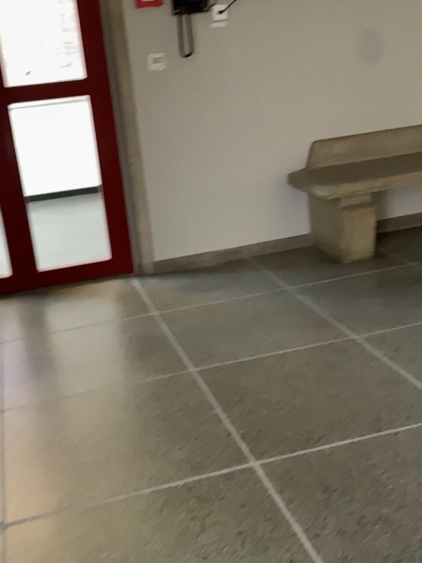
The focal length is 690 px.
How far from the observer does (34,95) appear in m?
3.52

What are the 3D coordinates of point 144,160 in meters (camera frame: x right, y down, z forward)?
(-0.36, -0.66, 3.75)

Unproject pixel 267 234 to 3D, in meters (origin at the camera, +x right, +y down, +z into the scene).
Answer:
(0.33, -0.28, 4.08)

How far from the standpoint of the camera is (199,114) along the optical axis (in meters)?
3.77

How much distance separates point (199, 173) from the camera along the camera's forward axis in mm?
3865

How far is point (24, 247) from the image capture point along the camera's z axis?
12.2 ft

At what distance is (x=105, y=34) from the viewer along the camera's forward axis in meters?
3.54

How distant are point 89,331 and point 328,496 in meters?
1.56

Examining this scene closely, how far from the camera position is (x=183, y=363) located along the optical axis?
2.74 meters

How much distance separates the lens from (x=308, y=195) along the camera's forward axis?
3.77 meters

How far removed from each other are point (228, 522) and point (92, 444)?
0.59 m

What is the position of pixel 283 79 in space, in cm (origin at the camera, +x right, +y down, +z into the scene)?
(41, -113, 384)

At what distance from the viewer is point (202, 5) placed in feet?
11.7

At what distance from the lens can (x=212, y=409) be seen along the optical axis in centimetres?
238

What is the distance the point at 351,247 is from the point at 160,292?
105 centimetres

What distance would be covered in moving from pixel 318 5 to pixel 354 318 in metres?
1.83

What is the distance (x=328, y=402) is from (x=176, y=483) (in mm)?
639
